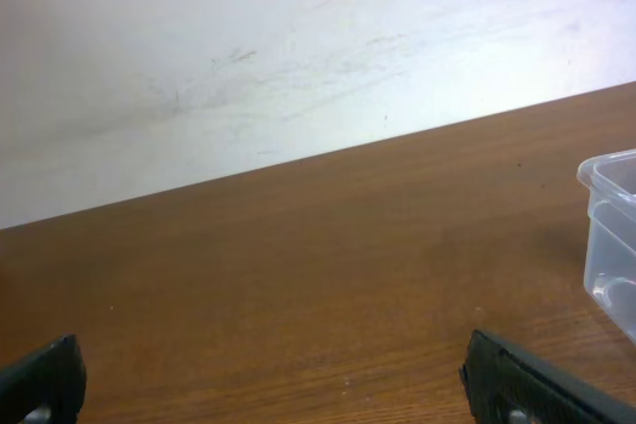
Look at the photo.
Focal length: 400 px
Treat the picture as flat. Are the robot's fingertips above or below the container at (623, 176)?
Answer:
Below
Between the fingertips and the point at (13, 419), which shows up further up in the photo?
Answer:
The fingertips
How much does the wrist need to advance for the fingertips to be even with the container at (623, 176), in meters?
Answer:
0.170 m
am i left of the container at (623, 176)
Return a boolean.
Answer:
True
